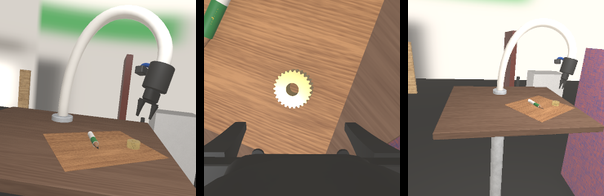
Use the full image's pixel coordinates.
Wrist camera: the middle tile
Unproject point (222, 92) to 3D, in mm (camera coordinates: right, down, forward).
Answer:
(-96, -7, 240)

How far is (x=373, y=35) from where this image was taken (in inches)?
7.98

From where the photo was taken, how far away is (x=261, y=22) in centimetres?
21.6

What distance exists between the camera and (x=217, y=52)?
0.231 m

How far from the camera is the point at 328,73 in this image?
0.709ft

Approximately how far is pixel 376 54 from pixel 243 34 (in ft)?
0.473

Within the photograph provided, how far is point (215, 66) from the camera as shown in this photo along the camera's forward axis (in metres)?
0.235

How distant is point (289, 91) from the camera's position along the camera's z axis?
218 millimetres

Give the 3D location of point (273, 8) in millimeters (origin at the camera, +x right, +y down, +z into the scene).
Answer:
(-30, -95, 211)

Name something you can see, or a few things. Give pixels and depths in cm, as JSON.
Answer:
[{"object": "gear", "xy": [286, 92], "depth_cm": 20.9}, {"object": "marker", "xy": [219, 3], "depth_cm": 20.3}]

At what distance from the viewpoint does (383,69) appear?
0.208 meters

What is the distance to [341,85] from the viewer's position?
21.7 cm
